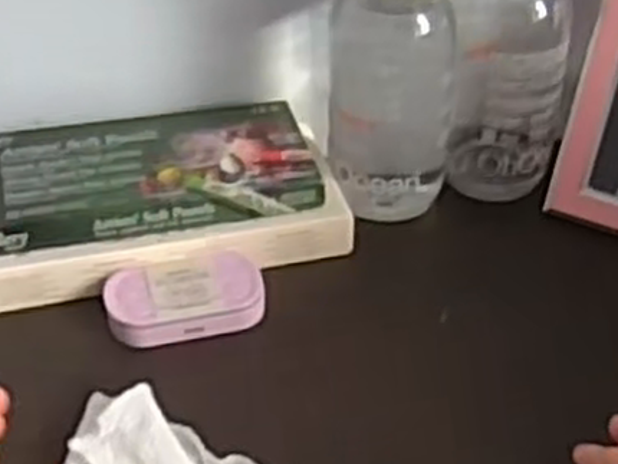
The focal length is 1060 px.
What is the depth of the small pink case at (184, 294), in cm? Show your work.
Opposite edges: (105, 314), (265, 287)
Physical span ~ 8.5 cm
Apparent span = sqrt((265 - 105)**2 + (314 - 287)**2) = 162 px
Distance = focal length * physical span / apparent span = 1060 * 8.5 / 162 = 55.6 cm
